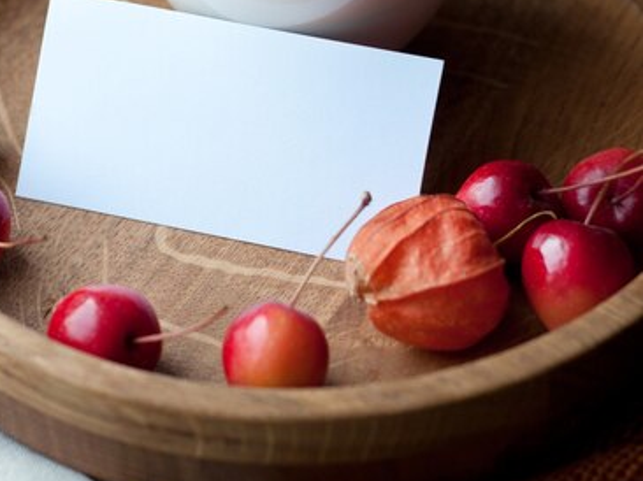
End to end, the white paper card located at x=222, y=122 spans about 93 mm.
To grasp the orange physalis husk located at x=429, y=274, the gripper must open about 36 mm.
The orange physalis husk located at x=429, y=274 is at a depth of 475 mm.
